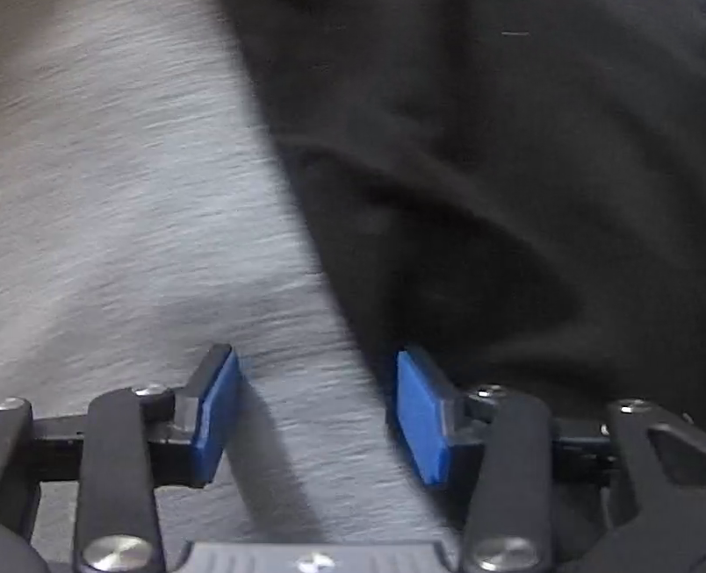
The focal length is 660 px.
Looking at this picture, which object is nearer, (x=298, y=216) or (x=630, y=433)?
(x=630, y=433)

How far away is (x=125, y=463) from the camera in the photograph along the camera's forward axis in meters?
0.081

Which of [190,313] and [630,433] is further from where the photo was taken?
[190,313]

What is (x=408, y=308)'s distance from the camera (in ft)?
0.471

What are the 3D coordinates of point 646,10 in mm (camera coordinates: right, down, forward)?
(100, -90, 192)

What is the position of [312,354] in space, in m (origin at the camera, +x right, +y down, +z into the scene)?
(-0.009, 0.015, 0.143)

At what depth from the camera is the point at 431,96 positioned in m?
0.164

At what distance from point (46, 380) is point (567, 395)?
0.384 ft

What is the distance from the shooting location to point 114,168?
15.6cm

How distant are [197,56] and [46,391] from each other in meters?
0.099

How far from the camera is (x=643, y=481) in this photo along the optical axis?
82 mm

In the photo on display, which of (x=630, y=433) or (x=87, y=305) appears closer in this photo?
(x=630, y=433)

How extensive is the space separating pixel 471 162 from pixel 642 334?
6.2cm

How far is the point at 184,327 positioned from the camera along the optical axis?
145 millimetres

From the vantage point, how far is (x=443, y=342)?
14.4 cm

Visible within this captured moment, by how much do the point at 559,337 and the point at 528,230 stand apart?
27 millimetres

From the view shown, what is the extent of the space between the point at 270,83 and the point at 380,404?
0.086 meters

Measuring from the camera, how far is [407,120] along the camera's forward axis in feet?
0.520

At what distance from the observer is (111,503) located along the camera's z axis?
2.84 inches

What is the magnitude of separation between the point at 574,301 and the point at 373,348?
5.2 cm

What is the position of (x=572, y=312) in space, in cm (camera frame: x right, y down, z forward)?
(5.3, 0.7, 15.3)
